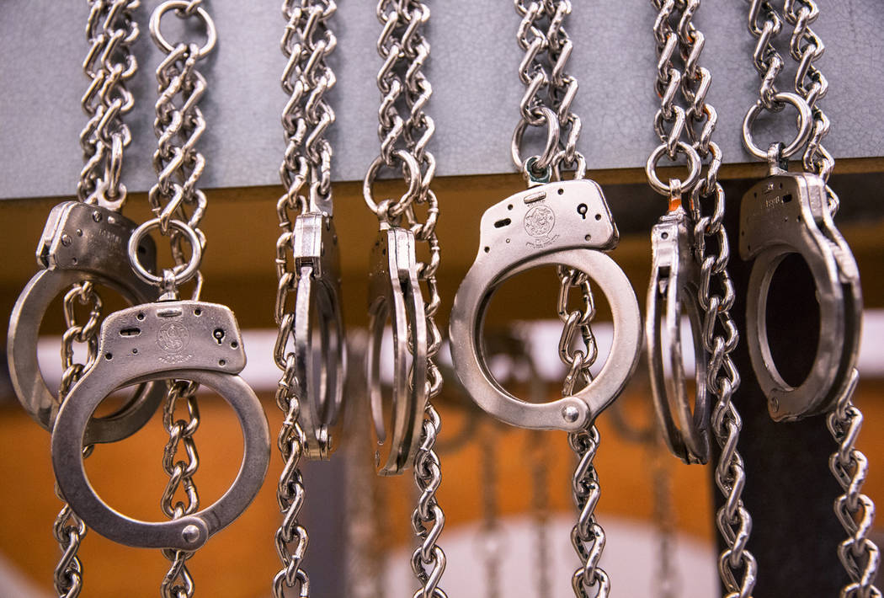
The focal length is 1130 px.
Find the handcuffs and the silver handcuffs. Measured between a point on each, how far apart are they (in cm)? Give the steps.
Handcuffs: at (161, 359), depth ≈ 42.0 cm
Silver handcuffs: at (669, 339), depth ≈ 39.3 cm
Gap across the image ≈ 18.4 cm
Depth gap = 42.0 − 39.3 = 2.7 cm
Total distance = √(gap across the image² + depth gap²) = √(18.4² + 2.7²) = 18.6 cm
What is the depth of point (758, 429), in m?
0.49
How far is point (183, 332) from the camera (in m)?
0.42
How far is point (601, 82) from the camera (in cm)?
47.1
